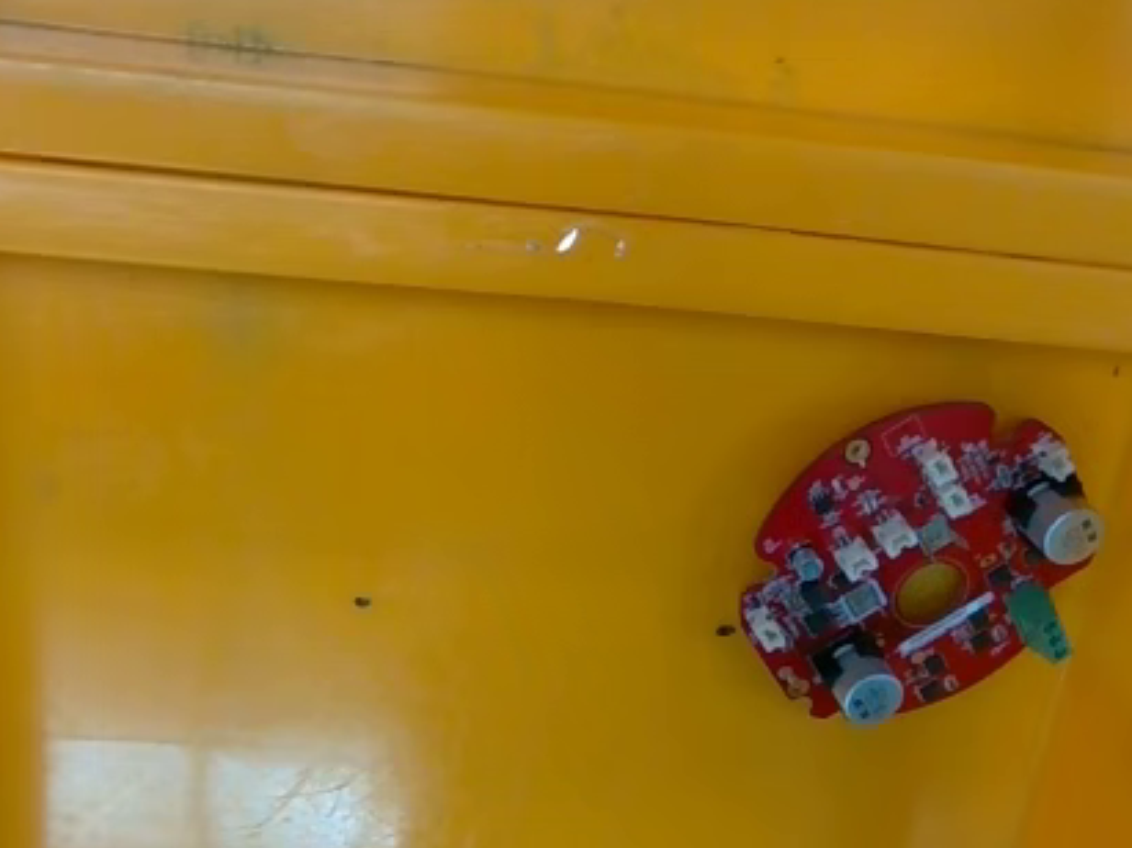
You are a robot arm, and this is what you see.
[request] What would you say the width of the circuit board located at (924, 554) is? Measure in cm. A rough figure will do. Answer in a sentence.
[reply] The estimated width of the circuit board located at (924, 554) is 9 centimetres.
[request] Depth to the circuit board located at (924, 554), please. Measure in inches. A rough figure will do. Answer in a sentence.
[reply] In this image, the depth of the circuit board located at (924, 554) is roughly 11 inches.
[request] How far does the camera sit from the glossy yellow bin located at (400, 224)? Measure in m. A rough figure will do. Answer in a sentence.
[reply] Measured from the camera, the glossy yellow bin located at (400, 224) is 0.18 metres away.
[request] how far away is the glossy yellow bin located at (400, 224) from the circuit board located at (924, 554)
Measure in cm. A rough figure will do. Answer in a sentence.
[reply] As the crow flies, the circuit board located at (924, 554) to the glossy yellow bin located at (400, 224) is 16 centimetres.
